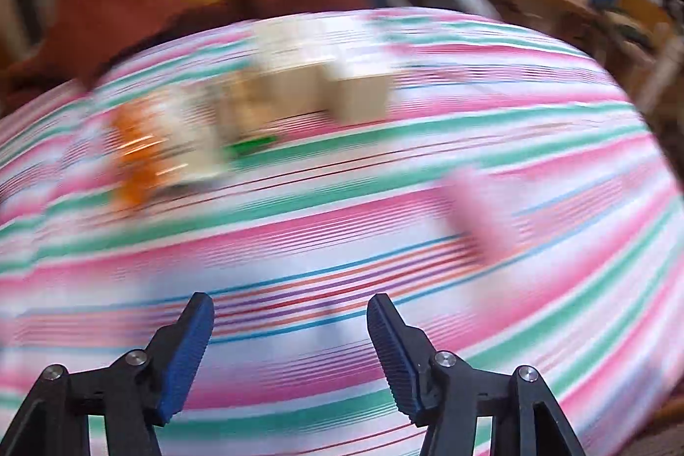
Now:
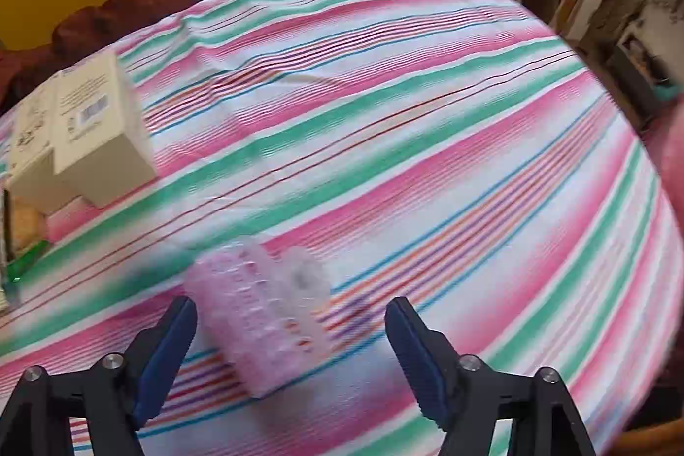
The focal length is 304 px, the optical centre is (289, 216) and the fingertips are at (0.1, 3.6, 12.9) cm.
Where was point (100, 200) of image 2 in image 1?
[345, 119]
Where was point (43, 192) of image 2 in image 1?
[296, 94]
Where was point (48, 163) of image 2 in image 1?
[312, 72]
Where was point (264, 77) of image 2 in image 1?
[454, 79]
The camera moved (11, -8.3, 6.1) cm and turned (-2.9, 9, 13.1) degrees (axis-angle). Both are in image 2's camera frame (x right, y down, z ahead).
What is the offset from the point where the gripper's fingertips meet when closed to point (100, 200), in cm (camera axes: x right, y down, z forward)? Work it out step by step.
In image 1: (345, 119)
Lens distortion: too large to triangulate
Depth by eye ≈ 16.9 cm
Right of the camera ≈ -12.2 cm
Down from the camera ≈ -1.1 cm
Offset = (right, down, depth) − fingertips = (-12.2, -1.1, 16.9) − (0.1, 3.6, 12.9) = (-12.3, -4.7, 4.0) cm
Between the fingers? no
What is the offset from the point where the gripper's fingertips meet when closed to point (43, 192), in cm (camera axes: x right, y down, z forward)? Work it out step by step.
In image 1: (296, 94)
Lens distortion: too large to triangulate
Depth by eye ≈ 15.6 cm
Right of the camera ≈ -16.7 cm
Down from the camera ≈ -1.7 cm
Offset = (right, down, depth) − fingertips = (-16.7, -1.7, 15.6) − (0.1, 3.6, 12.9) = (-16.8, -5.3, 2.7) cm
Between the fingers? no
